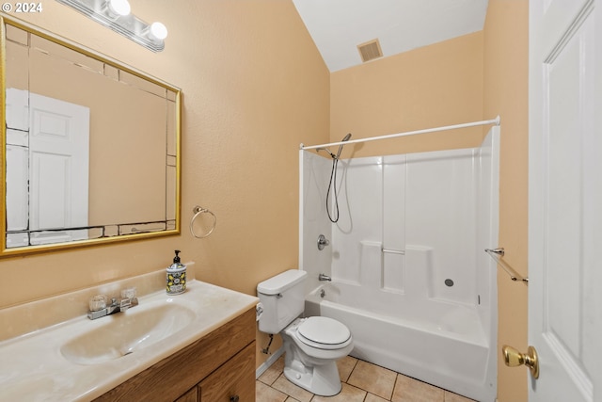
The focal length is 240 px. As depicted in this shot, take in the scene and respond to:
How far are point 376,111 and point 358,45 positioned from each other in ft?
2.28

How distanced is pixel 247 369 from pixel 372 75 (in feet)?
9.53

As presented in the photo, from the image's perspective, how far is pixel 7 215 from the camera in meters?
0.76

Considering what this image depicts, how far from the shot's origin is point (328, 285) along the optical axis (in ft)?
8.64

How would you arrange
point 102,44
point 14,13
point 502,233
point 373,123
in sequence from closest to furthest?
point 14,13 → point 102,44 → point 502,233 → point 373,123

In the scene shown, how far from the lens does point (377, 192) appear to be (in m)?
2.59

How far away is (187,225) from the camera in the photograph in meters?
1.27

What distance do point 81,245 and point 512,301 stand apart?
1.97 metres

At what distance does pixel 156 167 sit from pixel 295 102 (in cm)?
149

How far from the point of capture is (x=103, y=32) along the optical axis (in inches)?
38.1

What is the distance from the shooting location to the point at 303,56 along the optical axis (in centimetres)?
236

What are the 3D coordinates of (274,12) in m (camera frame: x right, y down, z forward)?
(-0.22, -1.54, 1.94)

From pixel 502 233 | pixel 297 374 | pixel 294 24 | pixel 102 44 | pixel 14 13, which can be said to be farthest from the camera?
pixel 294 24

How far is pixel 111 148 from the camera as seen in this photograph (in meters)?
1.00

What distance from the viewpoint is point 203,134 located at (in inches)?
53.2

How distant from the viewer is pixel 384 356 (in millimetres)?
1868

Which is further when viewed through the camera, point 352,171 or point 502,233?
point 352,171

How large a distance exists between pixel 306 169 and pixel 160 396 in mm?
1872

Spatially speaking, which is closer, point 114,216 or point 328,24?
point 114,216

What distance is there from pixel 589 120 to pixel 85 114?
144cm

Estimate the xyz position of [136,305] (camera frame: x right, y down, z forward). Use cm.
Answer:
(-69, 44, 99)

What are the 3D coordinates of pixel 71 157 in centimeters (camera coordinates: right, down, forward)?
(-86, -16, 89)
